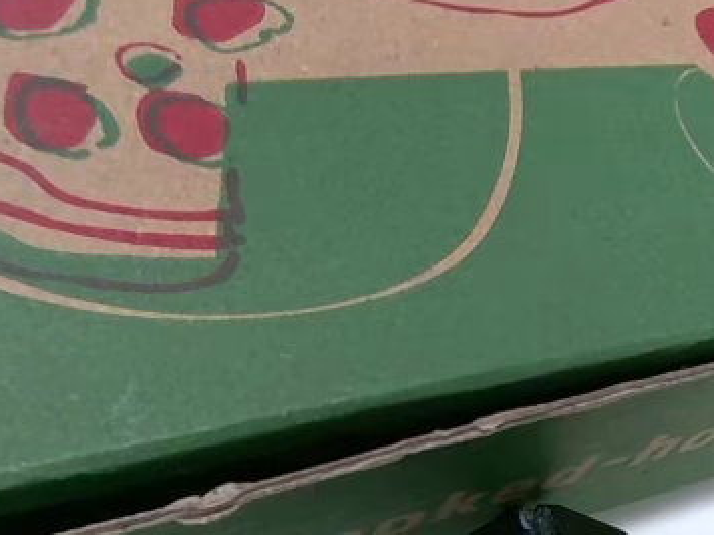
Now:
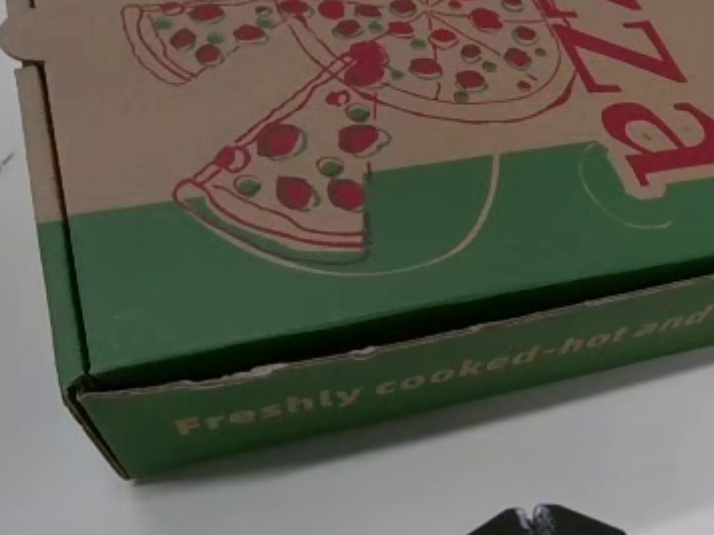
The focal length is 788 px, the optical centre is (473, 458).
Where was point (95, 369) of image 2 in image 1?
out of view
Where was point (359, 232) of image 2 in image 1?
[211, 212]
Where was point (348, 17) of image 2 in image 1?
out of view
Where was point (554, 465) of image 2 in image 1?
out of view
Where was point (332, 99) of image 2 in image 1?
out of view
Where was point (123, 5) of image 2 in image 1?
out of view
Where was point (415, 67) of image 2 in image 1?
out of view
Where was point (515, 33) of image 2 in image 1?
out of view
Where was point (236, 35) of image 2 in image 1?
out of view
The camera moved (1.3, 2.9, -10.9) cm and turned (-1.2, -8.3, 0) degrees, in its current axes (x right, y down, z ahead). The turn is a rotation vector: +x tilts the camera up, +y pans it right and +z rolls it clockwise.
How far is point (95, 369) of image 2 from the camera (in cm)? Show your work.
Match in image 1: out of view, so can't triangulate
Depth ≈ 16.7 cm
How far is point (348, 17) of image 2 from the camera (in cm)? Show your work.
Match in image 1: out of view, so can't triangulate
Depth ≈ 22.6 cm
